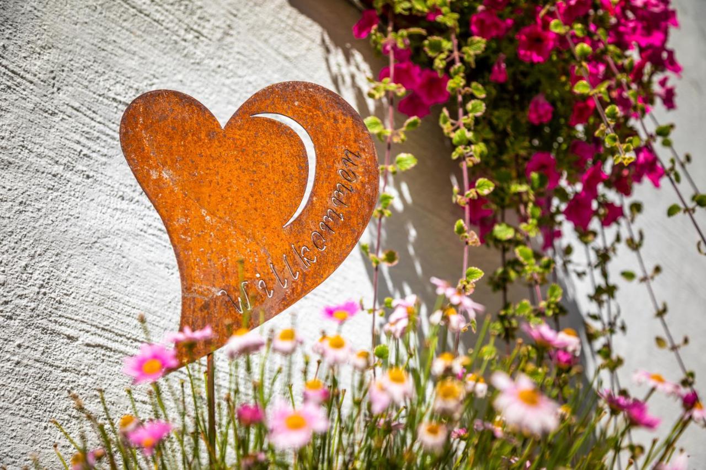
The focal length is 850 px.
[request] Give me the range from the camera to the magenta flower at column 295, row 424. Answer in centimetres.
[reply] 59.4 cm
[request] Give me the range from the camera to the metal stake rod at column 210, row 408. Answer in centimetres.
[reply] 73.1 cm
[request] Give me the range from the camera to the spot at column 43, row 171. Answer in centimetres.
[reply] 86.4 cm
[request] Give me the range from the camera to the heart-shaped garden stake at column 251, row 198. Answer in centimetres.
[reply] 80.8 cm
